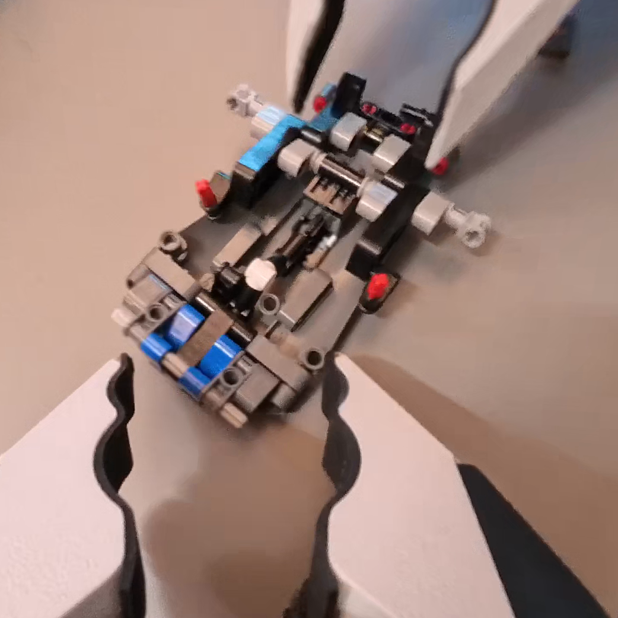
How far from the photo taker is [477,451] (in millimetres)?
165

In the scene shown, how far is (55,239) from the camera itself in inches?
7.42

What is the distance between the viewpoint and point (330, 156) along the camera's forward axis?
0.180m

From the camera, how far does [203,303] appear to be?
156 millimetres

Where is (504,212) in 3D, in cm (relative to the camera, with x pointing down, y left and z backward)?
(-3.1, -6.8, -20.1)

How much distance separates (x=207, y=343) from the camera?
15.0 cm

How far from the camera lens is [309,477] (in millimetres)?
158

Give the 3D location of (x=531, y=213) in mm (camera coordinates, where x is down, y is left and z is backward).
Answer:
(-31, -77, -201)

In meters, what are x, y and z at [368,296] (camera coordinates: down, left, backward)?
(-0.002, -0.016, -0.156)

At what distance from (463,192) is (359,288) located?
60 mm

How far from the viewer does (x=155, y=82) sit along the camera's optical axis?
219 mm

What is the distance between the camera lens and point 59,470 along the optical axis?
78 mm

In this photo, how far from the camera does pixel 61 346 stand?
17.1 cm

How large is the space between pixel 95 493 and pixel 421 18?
229 mm
